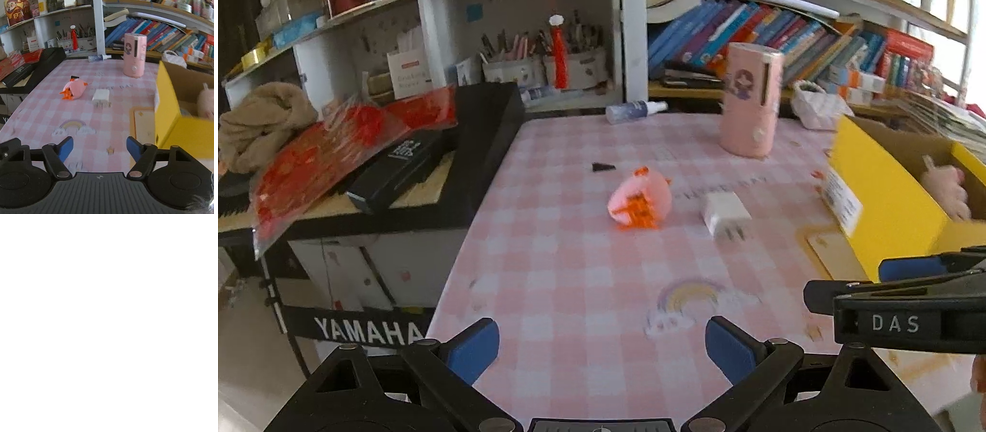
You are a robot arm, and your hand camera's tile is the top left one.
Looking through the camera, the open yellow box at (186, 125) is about 0.151 m away.
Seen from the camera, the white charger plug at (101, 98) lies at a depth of 0.325 m.
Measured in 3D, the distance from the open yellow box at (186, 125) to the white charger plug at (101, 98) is 0.223 m.
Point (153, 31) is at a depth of 0.556 m.
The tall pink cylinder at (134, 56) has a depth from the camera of 0.406 m.
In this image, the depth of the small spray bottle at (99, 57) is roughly 0.579 m.
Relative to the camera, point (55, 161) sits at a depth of 0.065 m.
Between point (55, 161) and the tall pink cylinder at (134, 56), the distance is 0.421 m.
